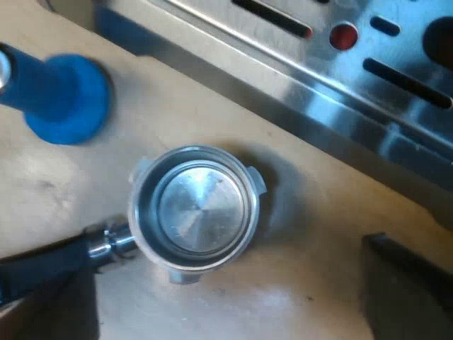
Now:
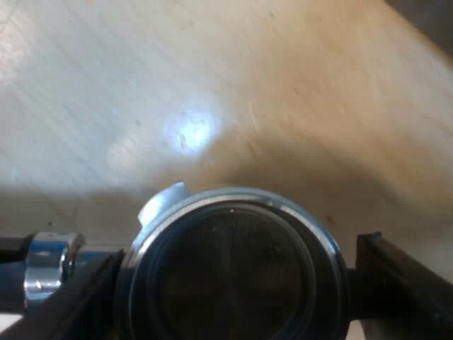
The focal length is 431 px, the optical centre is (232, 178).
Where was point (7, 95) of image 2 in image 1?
[87, 216]
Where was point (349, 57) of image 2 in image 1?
[321, 170]
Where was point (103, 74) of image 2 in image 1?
hidden
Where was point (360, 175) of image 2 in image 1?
[343, 257]
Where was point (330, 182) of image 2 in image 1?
[320, 264]
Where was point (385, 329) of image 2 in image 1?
on the gripper
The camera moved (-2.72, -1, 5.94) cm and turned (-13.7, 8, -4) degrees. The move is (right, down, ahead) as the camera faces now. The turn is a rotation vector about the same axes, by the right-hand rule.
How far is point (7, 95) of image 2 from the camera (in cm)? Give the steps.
In image 1: (87, 216)
Lens distortion: small
Corrected for the turn = (87, 216) rotated by (13.7, -8, 4) degrees = (15, 98)
Disparity in x = 15 - 7 = 8 px, too small to triangulate
Depth ≈ 17.2 cm
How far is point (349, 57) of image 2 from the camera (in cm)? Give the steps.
In image 1: (321, 170)
Lens distortion: small
Corrected for the turn = (321, 170) rotated by (13.7, -8, 4) degrees = (265, 70)
Disparity in x = 265 - 349 = -84 px
Pixels from centre = 265 - 232 = 33 px
Depth = (focal length * move right - pixels from centre * move ahead) / disparity = (431 * (-2.72) - 33 * 5.94) / (-84) = (-1172.32 - 196.02) / (-84) = -1368.34 / (-84) = 16.3 cm
